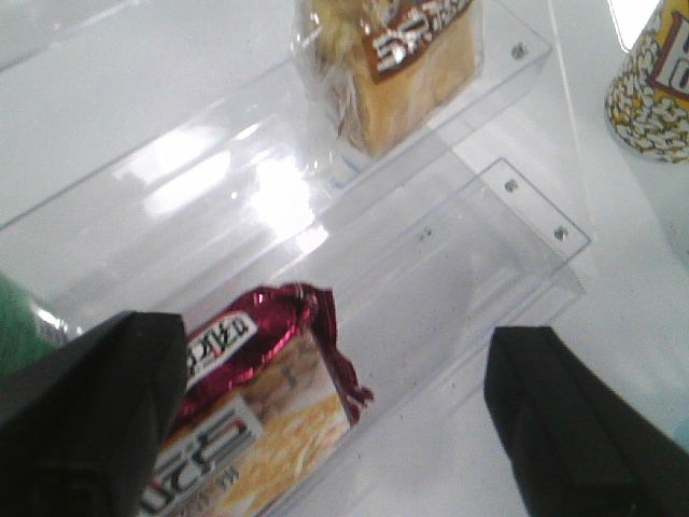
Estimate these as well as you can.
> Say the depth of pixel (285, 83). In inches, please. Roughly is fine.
About 17 in.
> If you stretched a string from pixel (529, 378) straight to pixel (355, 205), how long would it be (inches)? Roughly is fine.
Approximately 11 in.
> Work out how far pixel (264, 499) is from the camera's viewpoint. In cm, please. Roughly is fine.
Pixel (264, 499) sits about 26 cm away.
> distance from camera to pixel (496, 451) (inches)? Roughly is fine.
The camera is 12 in from pixel (496, 451).
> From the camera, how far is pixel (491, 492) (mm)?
That's 299 mm.
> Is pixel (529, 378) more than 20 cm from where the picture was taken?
no
